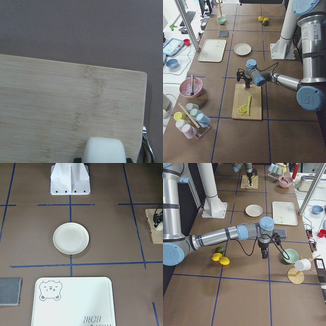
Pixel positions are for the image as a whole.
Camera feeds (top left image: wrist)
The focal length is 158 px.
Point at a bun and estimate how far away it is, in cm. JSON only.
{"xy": [104, 149], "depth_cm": 13.9}
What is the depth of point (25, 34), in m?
0.194
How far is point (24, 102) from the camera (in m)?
0.170
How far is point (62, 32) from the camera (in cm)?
19.6
